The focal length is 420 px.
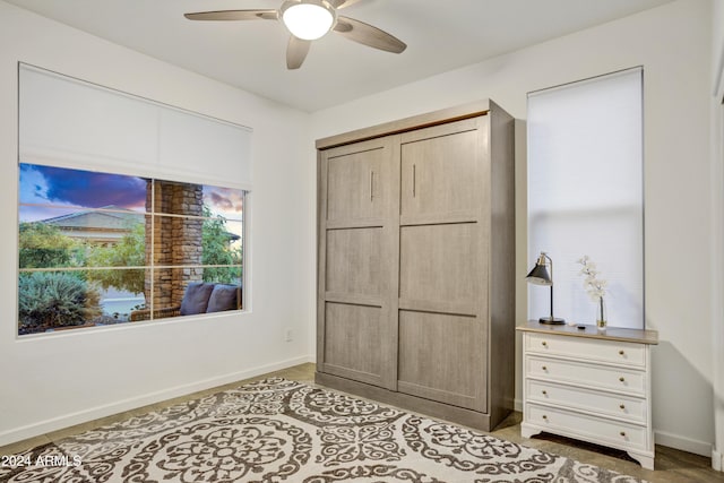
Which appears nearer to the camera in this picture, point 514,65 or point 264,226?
point 514,65

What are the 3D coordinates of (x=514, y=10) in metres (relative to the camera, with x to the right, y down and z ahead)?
(1.00, -1.52, 2.78)

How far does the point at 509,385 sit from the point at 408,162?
1.86m

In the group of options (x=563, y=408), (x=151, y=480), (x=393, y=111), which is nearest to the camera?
(x=151, y=480)

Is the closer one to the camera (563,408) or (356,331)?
(563,408)

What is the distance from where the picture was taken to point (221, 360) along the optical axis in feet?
12.9

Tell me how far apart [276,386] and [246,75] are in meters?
2.82

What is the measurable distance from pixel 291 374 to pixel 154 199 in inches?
82.1

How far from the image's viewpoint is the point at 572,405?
259 centimetres

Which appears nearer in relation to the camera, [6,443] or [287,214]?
[6,443]

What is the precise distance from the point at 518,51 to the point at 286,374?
141 inches

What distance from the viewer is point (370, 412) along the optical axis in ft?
10.4

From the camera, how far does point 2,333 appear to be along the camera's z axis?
8.79 ft

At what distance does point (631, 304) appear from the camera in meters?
2.83

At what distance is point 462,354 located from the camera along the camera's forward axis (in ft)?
9.75

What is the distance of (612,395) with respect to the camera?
2457 mm

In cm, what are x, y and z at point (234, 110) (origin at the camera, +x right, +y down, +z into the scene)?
(-123, -127, 408)

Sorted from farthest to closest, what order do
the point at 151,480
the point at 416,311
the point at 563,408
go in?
the point at 416,311
the point at 563,408
the point at 151,480

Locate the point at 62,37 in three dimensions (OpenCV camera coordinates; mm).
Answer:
(-2101, -1430, 2963)

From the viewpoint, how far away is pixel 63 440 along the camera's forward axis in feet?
8.82

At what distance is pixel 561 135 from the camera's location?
10.4ft

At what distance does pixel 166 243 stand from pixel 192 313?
67 cm

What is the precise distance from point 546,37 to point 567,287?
1.86m
